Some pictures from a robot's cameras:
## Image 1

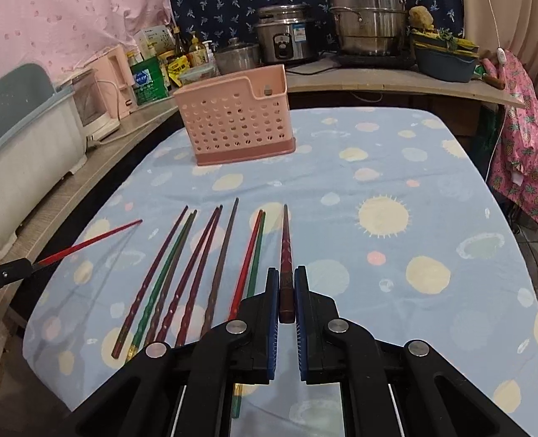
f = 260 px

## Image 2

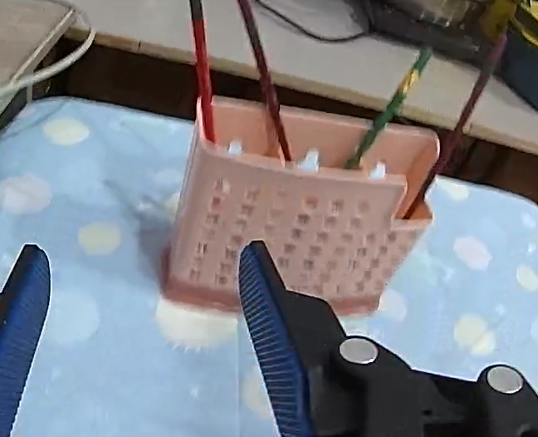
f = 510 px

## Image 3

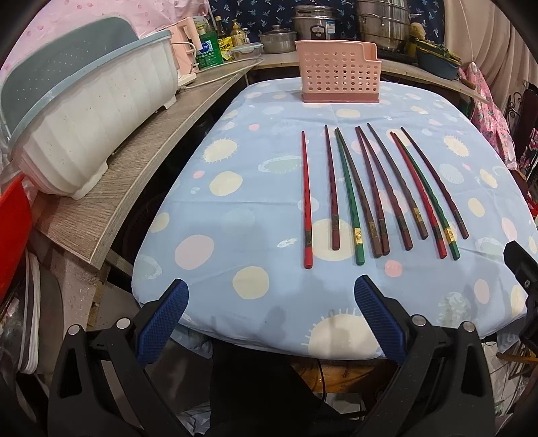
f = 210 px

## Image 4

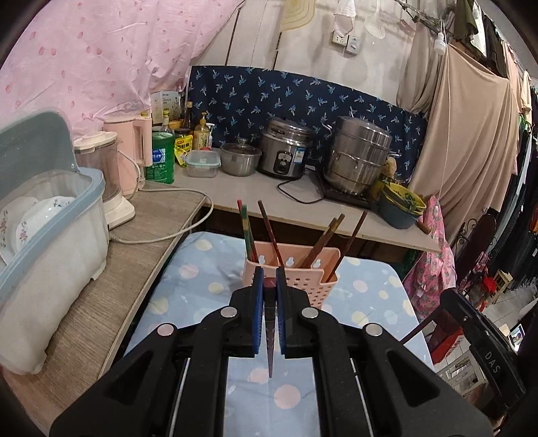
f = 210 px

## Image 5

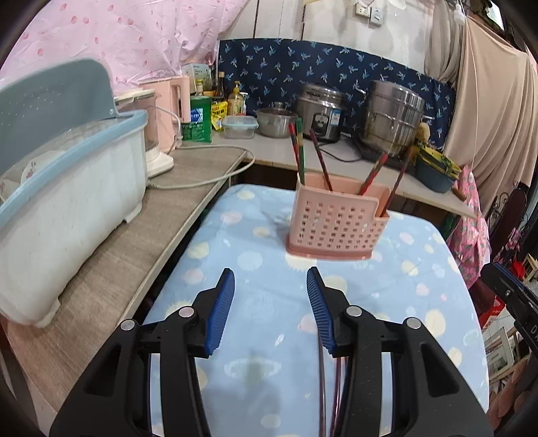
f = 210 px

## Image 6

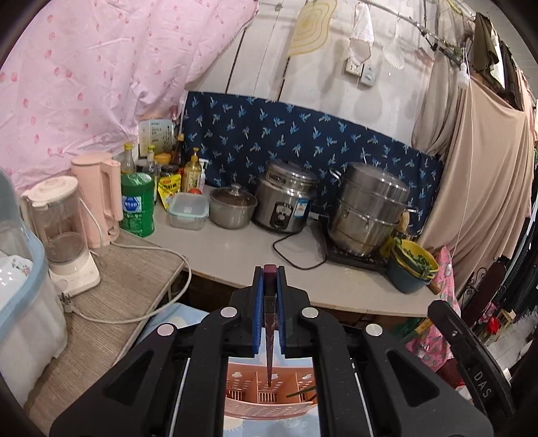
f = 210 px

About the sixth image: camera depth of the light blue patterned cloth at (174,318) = 41.7 cm
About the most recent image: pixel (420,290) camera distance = 69.7 cm
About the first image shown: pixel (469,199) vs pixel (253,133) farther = pixel (253,133)
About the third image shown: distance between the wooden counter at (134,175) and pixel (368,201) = 30.1 cm
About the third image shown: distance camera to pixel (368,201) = 22.5 cm
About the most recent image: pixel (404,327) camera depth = 76.1 cm
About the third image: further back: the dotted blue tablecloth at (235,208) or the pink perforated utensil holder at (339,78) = the pink perforated utensil holder
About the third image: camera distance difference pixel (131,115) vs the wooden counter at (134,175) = 4.5 cm
